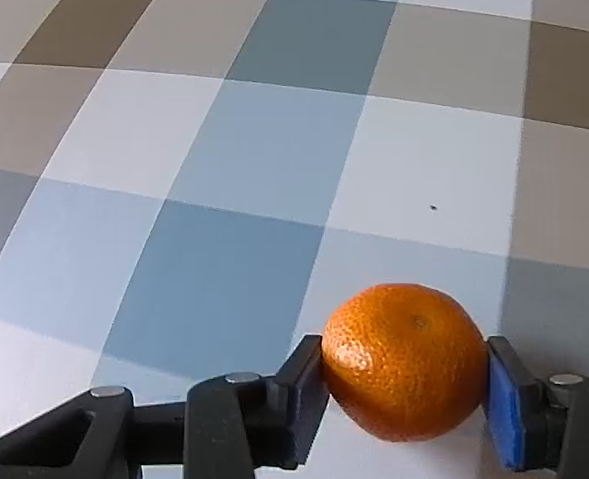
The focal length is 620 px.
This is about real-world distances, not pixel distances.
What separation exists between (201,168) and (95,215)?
0.047 metres

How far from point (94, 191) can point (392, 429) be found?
0.539 ft

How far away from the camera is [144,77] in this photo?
0.902ft

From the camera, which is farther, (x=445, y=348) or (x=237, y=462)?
(x=445, y=348)

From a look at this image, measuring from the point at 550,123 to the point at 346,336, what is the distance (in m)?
0.146

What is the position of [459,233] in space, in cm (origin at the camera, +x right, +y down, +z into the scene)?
(5.8, -0.2, 21.1)

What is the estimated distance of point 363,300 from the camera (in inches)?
5.70

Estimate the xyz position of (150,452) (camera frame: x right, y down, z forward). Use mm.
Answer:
(-26, 37, 101)

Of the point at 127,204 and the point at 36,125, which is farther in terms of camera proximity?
the point at 36,125

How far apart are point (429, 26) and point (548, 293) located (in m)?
0.140

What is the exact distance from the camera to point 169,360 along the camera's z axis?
203 millimetres

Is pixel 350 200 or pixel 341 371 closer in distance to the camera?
pixel 341 371

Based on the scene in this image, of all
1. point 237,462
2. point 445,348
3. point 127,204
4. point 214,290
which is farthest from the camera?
point 127,204

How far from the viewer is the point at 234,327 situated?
0.205m

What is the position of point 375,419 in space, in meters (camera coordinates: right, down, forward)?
(0.017, 0.040, 0.133)

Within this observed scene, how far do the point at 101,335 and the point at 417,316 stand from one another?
12.2 centimetres

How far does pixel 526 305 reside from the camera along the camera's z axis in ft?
0.632

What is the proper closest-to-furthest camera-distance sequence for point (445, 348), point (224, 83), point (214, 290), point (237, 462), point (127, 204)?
point (237, 462) < point (445, 348) < point (214, 290) < point (127, 204) < point (224, 83)

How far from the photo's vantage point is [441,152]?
9.02 inches

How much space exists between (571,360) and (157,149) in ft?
0.583

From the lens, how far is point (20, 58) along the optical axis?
301 millimetres

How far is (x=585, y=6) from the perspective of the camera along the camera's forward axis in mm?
264

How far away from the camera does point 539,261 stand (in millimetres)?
200
